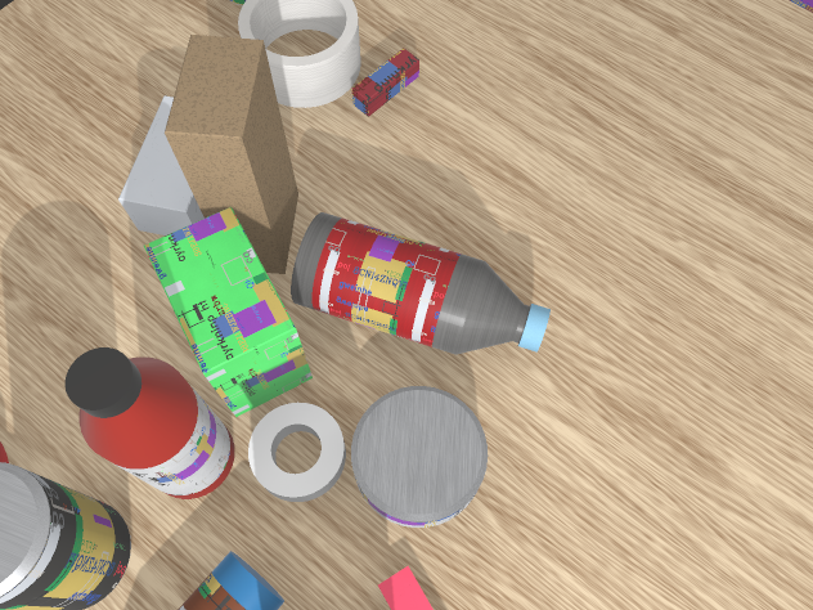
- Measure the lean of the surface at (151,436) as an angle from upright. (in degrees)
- 25 degrees.
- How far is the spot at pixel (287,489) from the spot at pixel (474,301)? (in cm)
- 16.5 cm.
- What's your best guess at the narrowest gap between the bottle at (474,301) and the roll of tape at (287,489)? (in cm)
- 6.1 cm.
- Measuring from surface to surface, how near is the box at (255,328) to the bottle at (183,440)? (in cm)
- 0.9 cm.
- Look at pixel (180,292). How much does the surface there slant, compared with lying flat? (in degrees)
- 0 degrees.
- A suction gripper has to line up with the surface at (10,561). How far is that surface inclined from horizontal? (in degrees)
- 1 degree.
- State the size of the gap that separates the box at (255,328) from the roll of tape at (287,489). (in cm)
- 1.3 cm.
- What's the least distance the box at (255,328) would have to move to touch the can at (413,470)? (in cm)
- 5.0 cm.
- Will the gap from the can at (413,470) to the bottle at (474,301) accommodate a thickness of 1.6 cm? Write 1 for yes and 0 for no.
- 1
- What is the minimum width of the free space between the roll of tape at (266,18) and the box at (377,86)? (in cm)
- 1.4 cm.
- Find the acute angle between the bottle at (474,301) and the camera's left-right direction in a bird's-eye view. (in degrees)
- 19 degrees.
